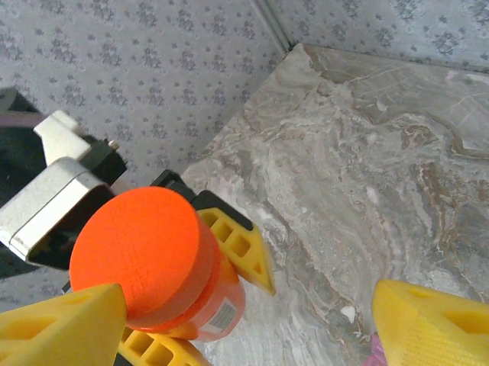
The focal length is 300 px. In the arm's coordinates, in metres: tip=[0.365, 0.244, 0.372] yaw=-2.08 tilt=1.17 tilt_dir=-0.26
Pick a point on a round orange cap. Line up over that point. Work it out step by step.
Round orange cap: pixel (141, 248)
Spot straight below the gripper: below the image
Error right in the image ≈ -0.029 m
Error up in the image ≈ 0.016 m
Image right, in the arm's axes = (cos(yaw), sin(yaw)) = (cos(-2.08), sin(-2.08)) = (-0.487, -0.873)
Image up, in the arm's axes = (-sin(yaw), cos(yaw)) = (0.873, -0.487)
Move = error right × image right + error up × image up = -0.029 × (-0.487, -0.873) + 0.016 × (0.873, -0.487) = (0.028, 0.018) m
Target = tip + move = (0.365, 0.244) + (0.028, 0.018) = (0.393, 0.262) m
Distance to move = √(0.028² + 0.018²) = 0.033 m
Lined up to begin with (within 0.02 m)? 0.033 ≥ 0.02, so no
